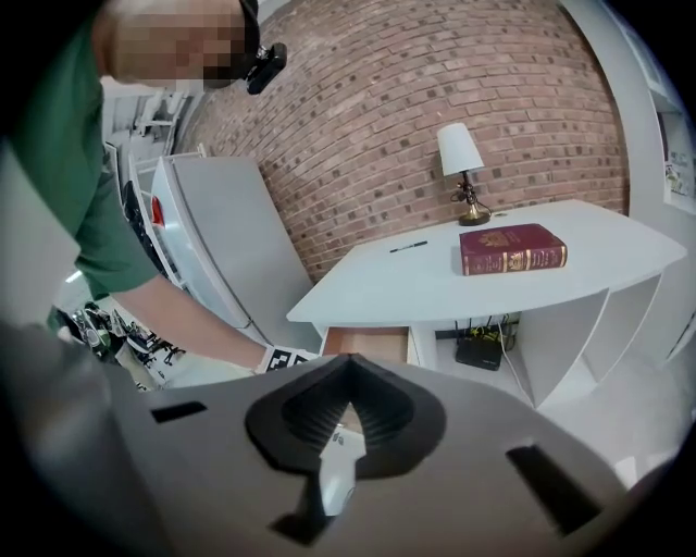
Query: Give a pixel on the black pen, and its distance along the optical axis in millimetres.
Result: (x=408, y=247), 585 mm
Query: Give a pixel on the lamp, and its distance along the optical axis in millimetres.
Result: (x=462, y=164), 433 mm
